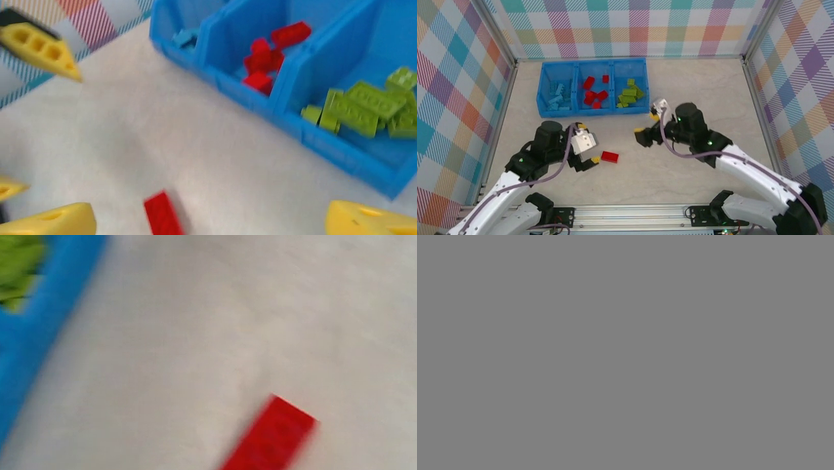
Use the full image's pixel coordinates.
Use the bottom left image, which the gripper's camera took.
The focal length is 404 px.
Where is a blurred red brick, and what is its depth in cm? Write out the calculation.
Position in the image: (267, 451)
Endpoints: (241, 435), (288, 466)
Span in pixels = √((288 − 241)² + (466 − 435)²) = 56 px
Real span ≈ 3.2 cm
Depth = focal length × real span / span in pixels = 404 × 3.2 / 56 = 23.1 cm
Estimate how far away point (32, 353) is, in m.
0.309
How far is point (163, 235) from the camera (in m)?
0.369
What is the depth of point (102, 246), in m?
0.356
